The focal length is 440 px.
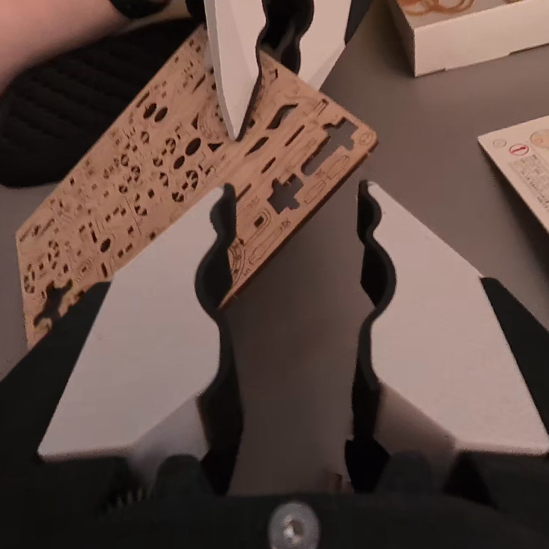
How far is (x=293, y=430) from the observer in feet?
0.62

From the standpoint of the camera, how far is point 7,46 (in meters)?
0.32

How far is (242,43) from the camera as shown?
6.71 inches

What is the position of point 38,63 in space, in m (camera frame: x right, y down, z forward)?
(-0.183, -0.169, 0.341)

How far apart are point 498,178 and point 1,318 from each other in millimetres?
276

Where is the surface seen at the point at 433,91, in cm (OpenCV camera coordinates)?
(9.6, -11.1, 24.6)

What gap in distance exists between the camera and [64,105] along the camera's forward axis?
0.31 meters

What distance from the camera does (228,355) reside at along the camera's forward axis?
0.08 meters

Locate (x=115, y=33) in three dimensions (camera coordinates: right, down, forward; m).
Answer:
(-0.121, -0.190, 0.331)

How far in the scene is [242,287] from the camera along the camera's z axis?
0.16m

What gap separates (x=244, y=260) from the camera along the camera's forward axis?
160 mm

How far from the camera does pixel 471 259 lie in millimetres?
197

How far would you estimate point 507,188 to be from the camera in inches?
8.13
